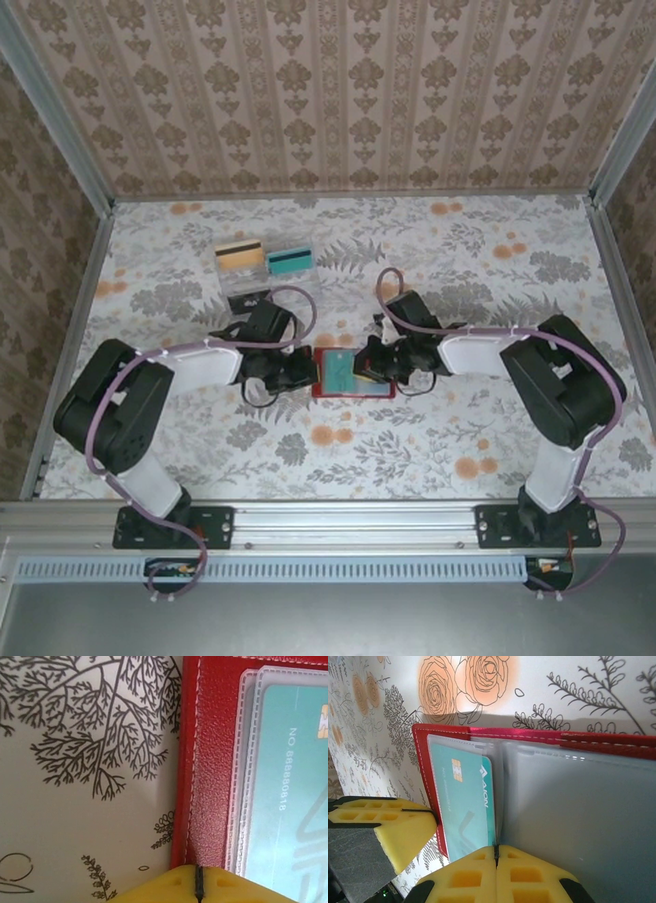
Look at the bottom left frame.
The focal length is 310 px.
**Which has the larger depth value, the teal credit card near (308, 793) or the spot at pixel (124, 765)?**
That would be the teal credit card near (308, 793).

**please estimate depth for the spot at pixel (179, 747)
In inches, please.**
Somewhere near 3 in.

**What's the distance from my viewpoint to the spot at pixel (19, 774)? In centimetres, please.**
Maybe 7 cm.

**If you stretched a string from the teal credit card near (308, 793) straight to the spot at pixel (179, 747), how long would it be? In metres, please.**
The distance is about 0.05 m.

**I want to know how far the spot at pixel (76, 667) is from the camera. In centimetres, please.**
The camera is 7 cm from the spot at pixel (76, 667).

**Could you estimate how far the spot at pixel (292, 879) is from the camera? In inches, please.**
Roughly 4 in from the viewpoint.

